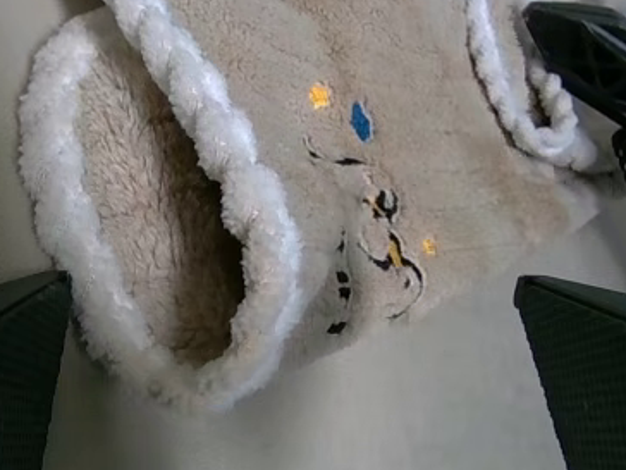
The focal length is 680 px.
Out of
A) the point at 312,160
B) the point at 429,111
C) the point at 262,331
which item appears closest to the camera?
the point at 262,331

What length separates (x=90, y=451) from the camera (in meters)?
0.095

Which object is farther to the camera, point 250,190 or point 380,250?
point 380,250

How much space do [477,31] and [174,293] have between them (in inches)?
6.53

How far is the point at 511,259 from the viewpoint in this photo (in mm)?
219

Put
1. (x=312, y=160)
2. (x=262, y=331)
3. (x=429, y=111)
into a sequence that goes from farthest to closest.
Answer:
(x=429, y=111) > (x=312, y=160) > (x=262, y=331)

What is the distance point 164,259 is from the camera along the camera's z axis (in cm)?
10.4

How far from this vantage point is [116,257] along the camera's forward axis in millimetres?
98

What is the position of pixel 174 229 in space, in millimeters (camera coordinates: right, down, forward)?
(-22, -1, 107)

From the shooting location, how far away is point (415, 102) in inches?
7.38

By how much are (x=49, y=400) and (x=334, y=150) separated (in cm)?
8.4

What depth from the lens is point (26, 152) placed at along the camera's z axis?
0.097 meters

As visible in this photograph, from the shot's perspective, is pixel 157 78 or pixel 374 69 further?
pixel 374 69

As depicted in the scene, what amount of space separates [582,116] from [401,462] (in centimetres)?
17.1

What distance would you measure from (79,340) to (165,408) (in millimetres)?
19

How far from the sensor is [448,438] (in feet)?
0.576

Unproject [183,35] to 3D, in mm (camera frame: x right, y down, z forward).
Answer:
(-20, -31, 102)

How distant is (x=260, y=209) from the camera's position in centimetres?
9.3

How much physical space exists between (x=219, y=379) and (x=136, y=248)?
24 mm

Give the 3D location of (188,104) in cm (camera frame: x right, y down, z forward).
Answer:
(-1.8, -1.9, 9.8)

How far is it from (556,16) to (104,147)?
195 mm

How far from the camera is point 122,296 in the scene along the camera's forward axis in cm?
9.6
